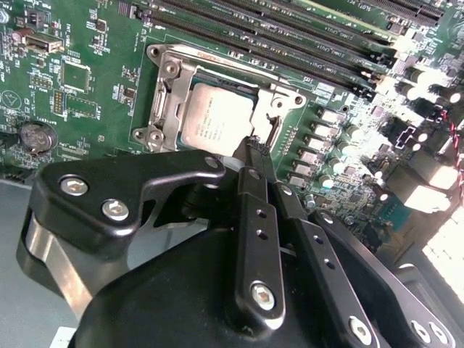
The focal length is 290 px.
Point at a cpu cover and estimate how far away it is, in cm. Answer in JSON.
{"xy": [286, 102], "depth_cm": 18.2}
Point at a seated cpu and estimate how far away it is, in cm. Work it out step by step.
Pixel: (217, 122)
Endpoints: (186, 111), (251, 131)
Size in the image = √((251 - 186)² + (131 - 111)²) = 68 px
Actual size ≈ 4.3 cm
Depth = focal length · actual size / size in the image = 290 · 4.3 / 68 = 18.3 cm
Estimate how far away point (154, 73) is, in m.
0.18
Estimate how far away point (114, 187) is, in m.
0.08
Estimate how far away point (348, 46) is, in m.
0.17
